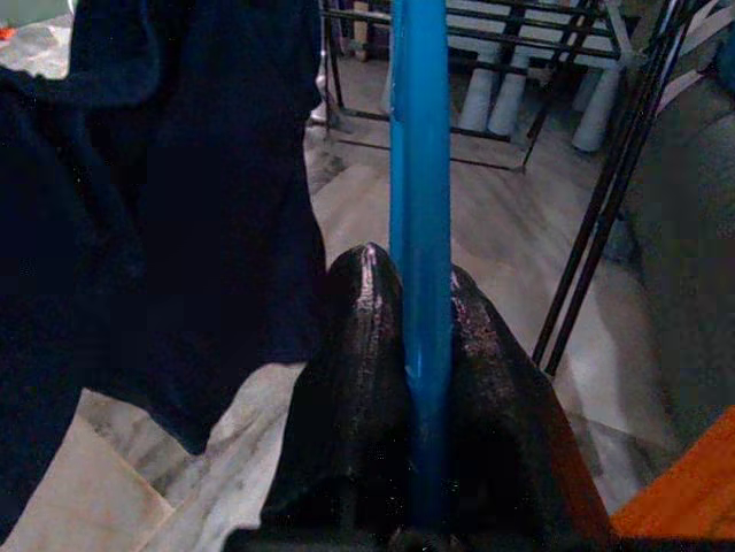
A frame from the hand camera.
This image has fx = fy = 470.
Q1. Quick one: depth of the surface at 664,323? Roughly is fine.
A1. 0.87 metres.

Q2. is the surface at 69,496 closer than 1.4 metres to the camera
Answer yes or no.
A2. Yes.

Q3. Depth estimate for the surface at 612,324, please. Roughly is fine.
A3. 0.97 metres.

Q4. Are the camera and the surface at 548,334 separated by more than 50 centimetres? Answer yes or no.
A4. Yes.

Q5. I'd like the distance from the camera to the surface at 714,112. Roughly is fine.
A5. 0.81 metres.

